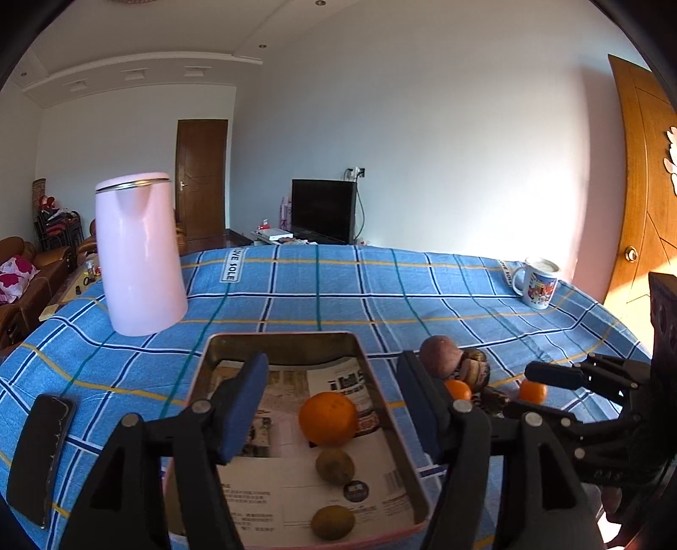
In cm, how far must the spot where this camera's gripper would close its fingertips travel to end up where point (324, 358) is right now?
14.8

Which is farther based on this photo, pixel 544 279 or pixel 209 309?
pixel 544 279

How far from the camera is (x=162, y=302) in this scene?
0.999 feet

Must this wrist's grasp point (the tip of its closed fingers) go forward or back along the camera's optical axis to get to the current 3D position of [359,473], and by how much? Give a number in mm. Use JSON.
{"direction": "forward", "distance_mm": 26}

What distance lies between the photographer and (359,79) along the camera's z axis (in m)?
1.487

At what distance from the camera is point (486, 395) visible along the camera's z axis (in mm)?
206

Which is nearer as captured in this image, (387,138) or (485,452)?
(485,452)

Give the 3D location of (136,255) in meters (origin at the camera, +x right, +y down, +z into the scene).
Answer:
(-0.248, -0.044, 0.260)

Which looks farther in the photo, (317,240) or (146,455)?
(317,240)

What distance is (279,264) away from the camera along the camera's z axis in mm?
466

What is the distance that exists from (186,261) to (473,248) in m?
1.329

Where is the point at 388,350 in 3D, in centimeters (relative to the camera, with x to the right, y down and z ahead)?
(7.0, 7.6, 30.9)

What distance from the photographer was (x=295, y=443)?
0.597 ft

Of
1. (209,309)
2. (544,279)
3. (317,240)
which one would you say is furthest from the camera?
(317,240)

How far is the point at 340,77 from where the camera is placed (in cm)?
160.7

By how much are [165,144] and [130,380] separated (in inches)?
168.97

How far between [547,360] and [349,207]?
1.548 m

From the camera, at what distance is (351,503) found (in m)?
0.133

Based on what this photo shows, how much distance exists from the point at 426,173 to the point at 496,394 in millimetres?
1449

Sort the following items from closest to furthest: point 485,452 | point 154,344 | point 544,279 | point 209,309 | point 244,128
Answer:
point 485,452 < point 154,344 < point 209,309 < point 544,279 < point 244,128

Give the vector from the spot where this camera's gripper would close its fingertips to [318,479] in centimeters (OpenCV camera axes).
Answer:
(-0.9, 10.4, 2.1)

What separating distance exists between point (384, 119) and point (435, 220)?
0.793m

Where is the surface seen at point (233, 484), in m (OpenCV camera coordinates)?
(-0.070, 0.140, 0.137)

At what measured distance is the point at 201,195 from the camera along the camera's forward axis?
372.5cm

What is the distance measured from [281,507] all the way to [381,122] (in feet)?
6.241

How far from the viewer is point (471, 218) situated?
120.6 centimetres

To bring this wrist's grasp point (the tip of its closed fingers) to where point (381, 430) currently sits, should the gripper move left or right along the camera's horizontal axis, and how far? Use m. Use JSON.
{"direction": "right", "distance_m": 0.042}
